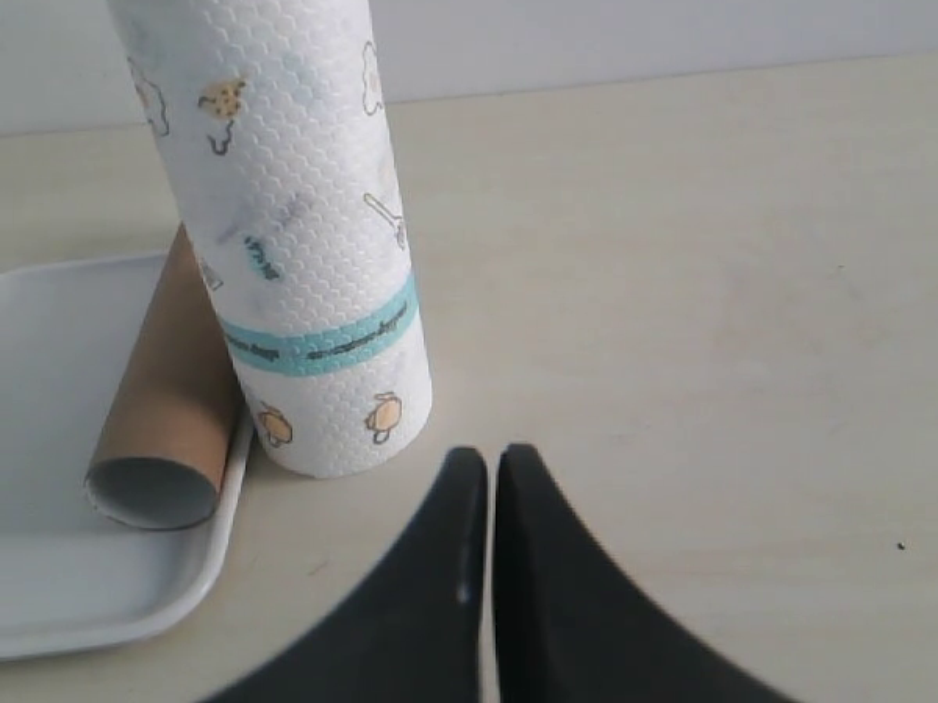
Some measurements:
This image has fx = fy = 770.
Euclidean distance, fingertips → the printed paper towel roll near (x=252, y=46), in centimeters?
17 centimeters
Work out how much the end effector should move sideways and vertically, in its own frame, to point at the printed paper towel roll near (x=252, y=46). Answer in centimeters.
Left by 7 centimeters; up by 6 centimeters
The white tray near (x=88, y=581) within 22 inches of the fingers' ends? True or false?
True
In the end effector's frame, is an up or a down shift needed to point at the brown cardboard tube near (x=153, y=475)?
Down
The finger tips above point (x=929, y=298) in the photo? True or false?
False
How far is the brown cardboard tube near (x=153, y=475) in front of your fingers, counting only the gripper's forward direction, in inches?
7 inches
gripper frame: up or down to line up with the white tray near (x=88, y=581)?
Down
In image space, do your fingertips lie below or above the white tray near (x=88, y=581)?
Above
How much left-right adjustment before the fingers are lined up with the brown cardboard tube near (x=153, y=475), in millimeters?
Left by 147 millimeters
